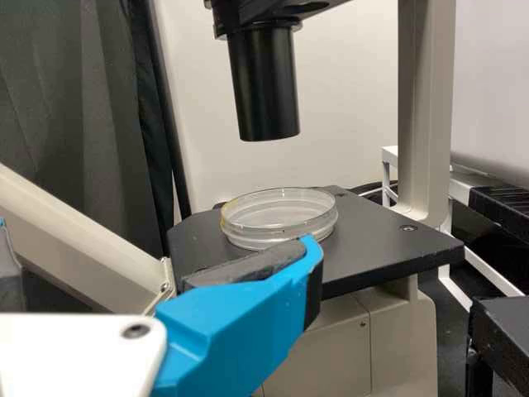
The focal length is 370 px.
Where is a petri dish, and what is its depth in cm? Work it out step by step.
Location: (259, 219)
Opposite edges: (220, 226), (336, 208)
Size in pixels = √((336 - 220)² + (226 - 208)²) = 117 px
Real size ≈ 8.7 cm
Distance from the camera = focal length · real size / size in pixels = 370 · 8.7 / 117 = 27.5 cm
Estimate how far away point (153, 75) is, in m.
0.88
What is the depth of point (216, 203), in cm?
102.9
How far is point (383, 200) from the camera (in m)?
0.81
